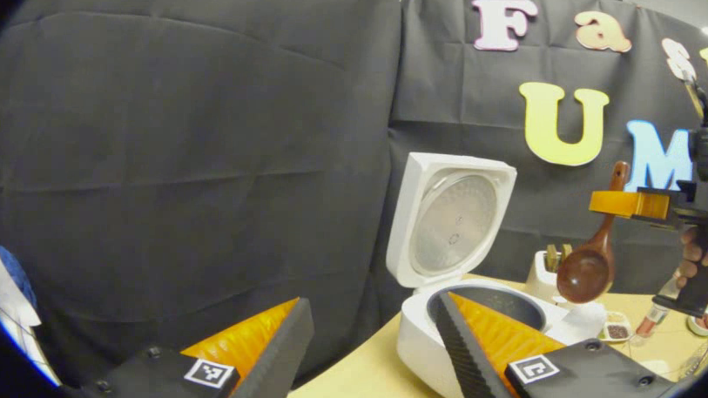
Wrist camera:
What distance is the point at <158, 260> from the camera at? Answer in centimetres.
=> 51.9 cm
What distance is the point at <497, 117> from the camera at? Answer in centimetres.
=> 87.2 cm
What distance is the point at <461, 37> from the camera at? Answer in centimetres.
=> 91.5 cm
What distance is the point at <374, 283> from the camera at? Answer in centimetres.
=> 115.3 cm
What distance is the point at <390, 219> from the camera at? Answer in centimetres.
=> 109.3 cm
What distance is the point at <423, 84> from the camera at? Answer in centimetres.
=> 101.3 cm
